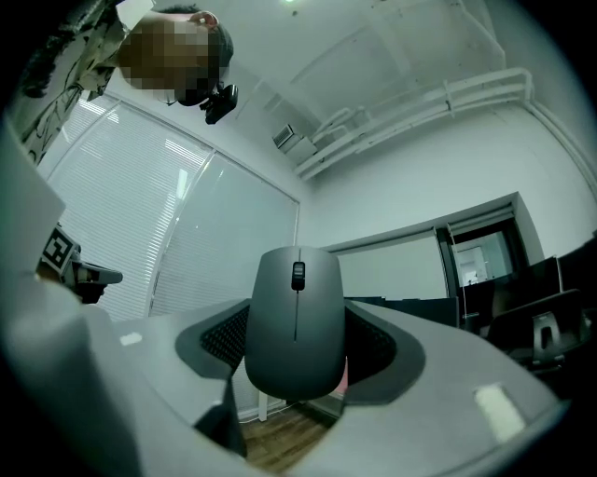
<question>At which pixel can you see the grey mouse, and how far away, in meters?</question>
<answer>(296, 321), 0.08 metres</answer>
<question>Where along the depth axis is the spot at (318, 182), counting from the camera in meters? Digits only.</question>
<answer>2.18</answer>
